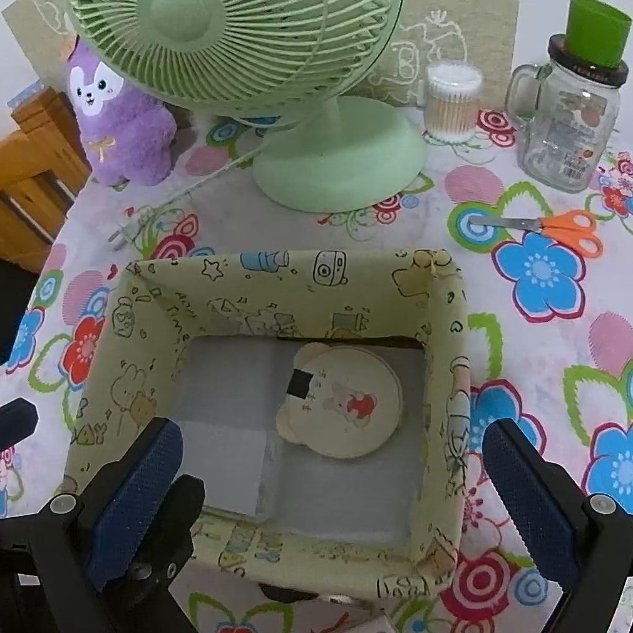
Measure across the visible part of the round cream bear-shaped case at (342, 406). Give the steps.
Actual size ≈ 7.4 cm
Edges: (327, 457), (361, 346)
Size in pixels = √((361 - 327)² + (457 - 346)²) = 116 px
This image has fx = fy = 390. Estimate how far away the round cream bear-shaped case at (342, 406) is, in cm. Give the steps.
Distance = focal length × actual size / size in pixels = 390 × 7.4 / 116 = 24.9 cm
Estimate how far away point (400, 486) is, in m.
0.215
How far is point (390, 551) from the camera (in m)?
0.175
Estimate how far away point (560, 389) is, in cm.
23.4
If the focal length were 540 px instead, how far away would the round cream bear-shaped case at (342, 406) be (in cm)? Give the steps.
Distance = focal length × actual size / size in pixels = 540 × 7.4 / 116 = 34.4 cm
